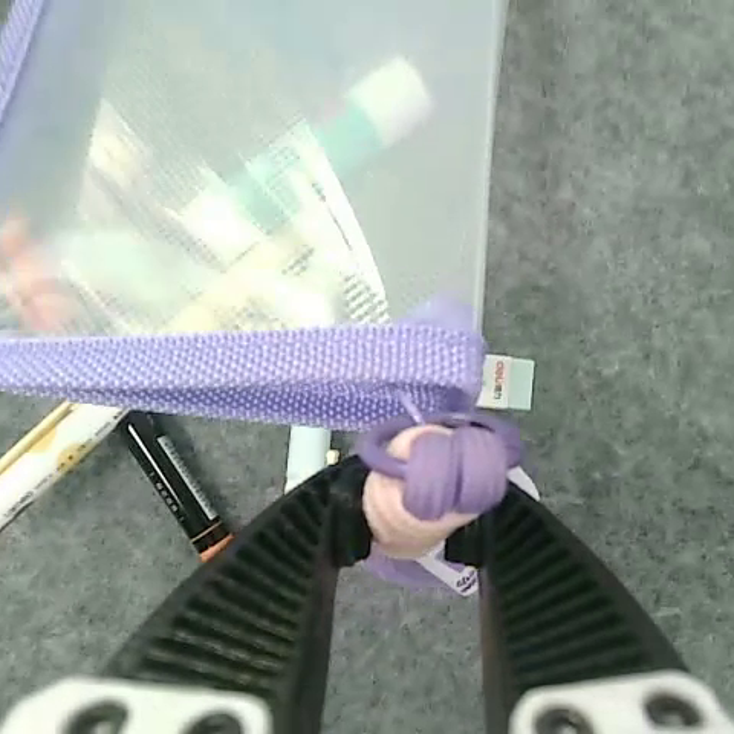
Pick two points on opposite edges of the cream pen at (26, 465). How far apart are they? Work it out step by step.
Real size ~ 1.3 cm
Edges: (11, 449), (46, 488)
Size in the image = sqrt((46 - 11)**2 + (488 - 449)**2) = 52 px
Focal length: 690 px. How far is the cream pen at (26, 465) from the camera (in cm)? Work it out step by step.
Distance from the camera = focal length * real size / size in the image = 690 * 1.3 / 52 = 17.2 cm
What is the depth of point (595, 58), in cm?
23.4
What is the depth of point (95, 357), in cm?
12.6
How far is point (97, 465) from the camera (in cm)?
19.4
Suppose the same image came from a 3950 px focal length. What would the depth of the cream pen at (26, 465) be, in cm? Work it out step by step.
Distance from the camera = focal length * real size / size in the image = 3950 * 1.3 / 52 = 98.8 cm
